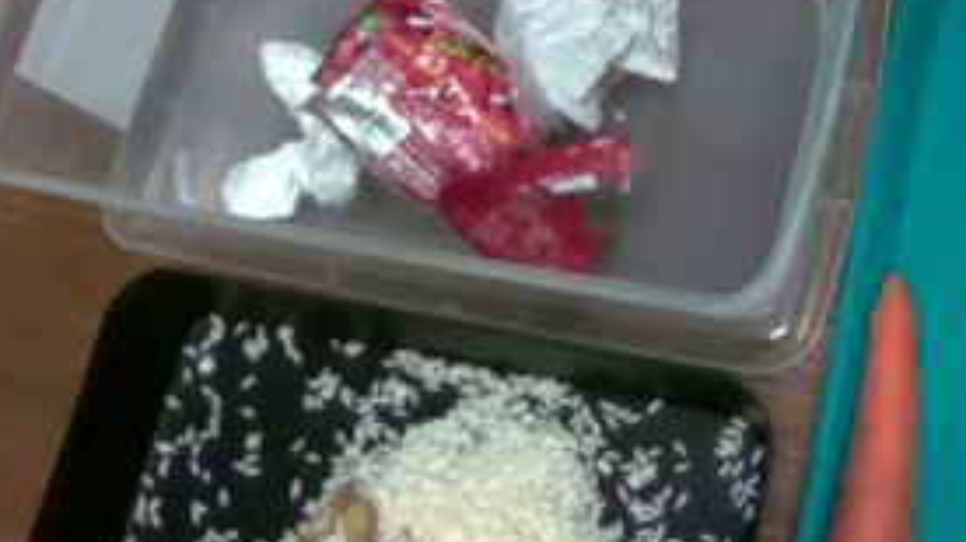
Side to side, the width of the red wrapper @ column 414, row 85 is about eight centimetres.
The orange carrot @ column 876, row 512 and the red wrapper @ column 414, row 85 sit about twenty-two centimetres from each other.
